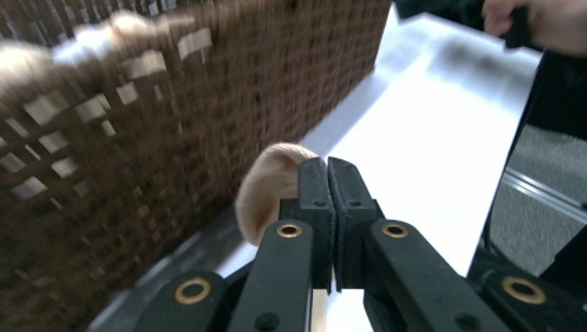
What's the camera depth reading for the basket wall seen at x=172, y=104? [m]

Around 0.133 m.

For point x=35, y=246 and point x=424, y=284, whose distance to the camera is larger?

Point x=35, y=246.

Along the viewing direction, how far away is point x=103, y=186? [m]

Around 0.124 m.

